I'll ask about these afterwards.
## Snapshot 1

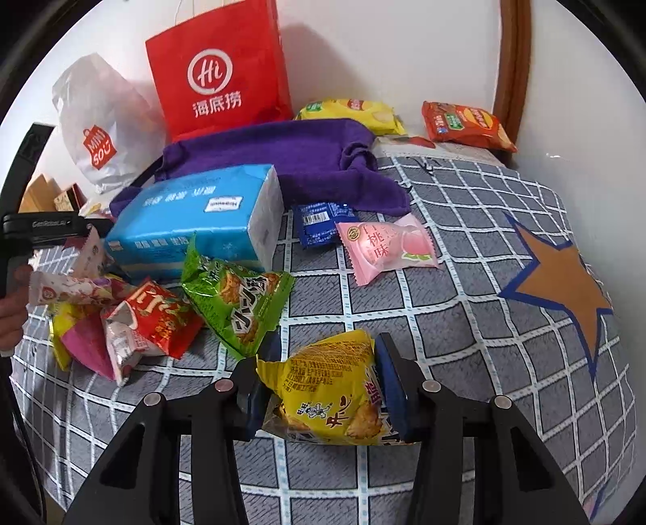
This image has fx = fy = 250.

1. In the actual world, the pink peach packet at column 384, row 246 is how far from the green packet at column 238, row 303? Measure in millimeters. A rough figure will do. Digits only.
106
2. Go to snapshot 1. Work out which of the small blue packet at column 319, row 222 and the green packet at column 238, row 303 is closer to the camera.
green packet
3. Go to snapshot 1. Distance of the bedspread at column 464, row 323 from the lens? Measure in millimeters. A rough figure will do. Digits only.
149
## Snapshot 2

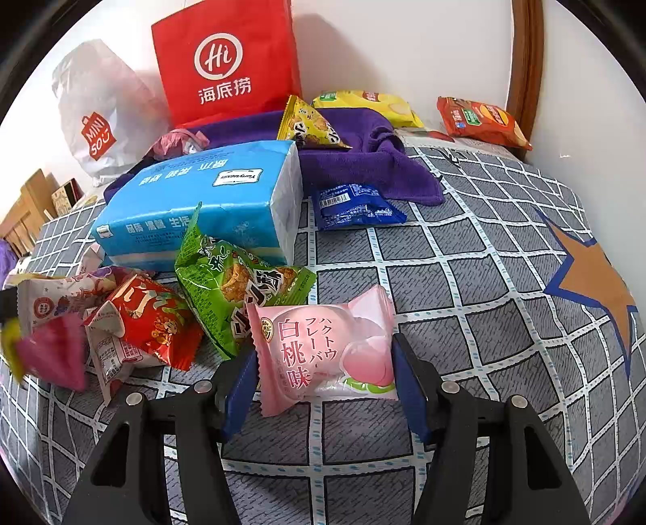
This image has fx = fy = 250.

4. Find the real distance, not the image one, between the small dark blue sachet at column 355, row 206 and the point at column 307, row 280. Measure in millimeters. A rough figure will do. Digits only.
65
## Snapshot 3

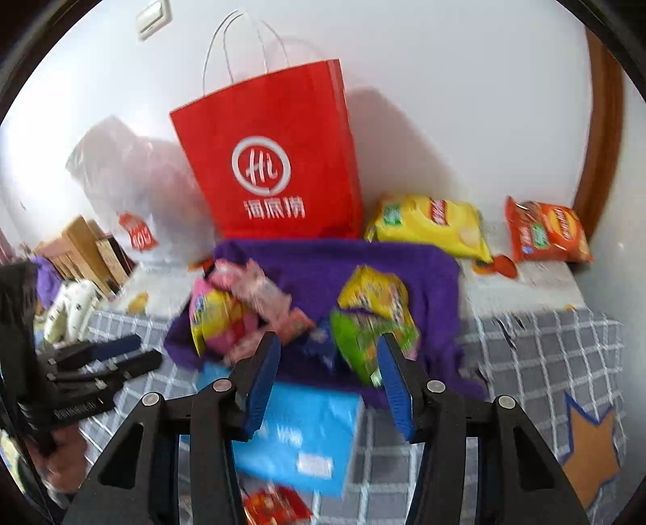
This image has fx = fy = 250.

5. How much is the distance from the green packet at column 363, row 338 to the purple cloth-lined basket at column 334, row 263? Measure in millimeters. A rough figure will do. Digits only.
168
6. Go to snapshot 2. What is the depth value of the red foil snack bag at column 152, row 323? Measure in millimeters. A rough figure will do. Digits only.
101
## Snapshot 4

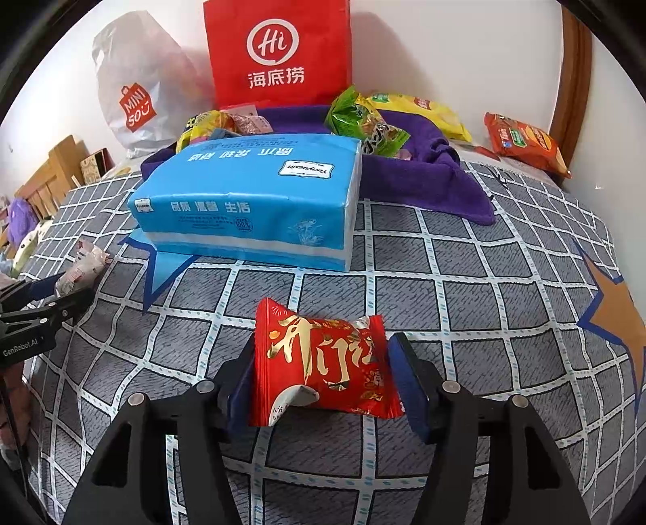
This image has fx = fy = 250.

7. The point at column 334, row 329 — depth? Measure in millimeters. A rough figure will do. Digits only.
97
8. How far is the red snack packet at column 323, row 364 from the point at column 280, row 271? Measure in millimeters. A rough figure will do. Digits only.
79
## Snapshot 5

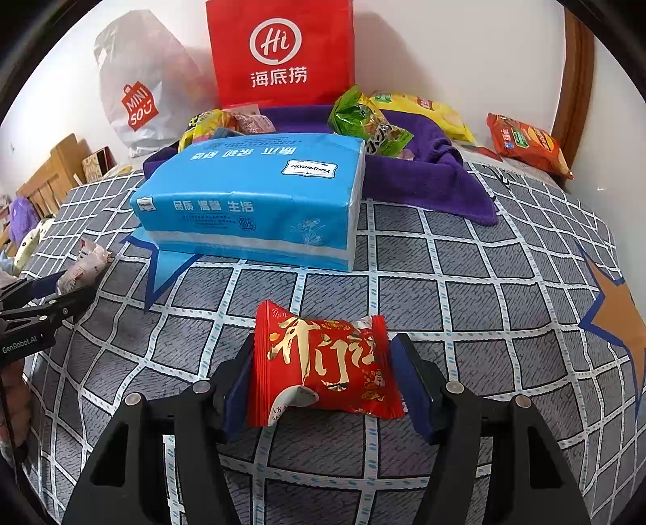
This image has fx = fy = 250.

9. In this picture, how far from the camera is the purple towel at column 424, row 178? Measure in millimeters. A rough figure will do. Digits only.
175
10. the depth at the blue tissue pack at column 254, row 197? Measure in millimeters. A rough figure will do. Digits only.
114
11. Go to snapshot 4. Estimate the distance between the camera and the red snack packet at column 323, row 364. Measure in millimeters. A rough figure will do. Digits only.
86
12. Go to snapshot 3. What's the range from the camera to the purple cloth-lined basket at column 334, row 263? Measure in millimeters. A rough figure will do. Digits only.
356
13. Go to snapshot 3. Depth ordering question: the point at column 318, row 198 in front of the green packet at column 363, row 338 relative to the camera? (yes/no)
No
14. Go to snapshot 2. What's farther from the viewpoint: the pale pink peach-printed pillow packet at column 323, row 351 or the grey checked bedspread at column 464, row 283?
grey checked bedspread
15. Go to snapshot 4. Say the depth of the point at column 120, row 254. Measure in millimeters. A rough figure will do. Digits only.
168
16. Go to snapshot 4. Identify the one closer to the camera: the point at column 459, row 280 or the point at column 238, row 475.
point at column 238, row 475
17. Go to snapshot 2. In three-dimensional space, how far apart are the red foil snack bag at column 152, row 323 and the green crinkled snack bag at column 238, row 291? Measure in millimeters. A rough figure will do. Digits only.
51
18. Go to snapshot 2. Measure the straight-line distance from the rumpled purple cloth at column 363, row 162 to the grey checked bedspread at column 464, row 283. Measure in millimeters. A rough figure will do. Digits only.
119
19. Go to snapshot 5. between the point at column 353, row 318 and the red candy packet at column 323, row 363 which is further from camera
point at column 353, row 318
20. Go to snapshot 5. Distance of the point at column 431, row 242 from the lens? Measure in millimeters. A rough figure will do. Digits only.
165
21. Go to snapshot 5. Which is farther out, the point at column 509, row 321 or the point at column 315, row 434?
point at column 509, row 321
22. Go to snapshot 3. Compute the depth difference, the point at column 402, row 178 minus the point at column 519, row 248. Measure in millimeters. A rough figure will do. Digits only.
78
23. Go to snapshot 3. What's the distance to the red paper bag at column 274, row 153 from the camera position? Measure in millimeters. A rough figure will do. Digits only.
271
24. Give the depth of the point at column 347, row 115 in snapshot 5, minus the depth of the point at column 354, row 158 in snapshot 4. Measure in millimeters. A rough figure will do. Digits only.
48
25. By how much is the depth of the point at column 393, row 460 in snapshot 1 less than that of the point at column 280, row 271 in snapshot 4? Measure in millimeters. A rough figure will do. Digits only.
49
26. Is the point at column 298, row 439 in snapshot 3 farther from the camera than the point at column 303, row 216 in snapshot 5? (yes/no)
Yes
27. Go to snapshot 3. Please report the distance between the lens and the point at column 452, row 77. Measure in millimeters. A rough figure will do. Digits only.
245
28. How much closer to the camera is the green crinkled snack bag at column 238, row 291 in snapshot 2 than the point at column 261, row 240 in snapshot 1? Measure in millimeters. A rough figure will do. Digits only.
63
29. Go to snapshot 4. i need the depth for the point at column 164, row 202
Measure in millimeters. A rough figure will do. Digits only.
124
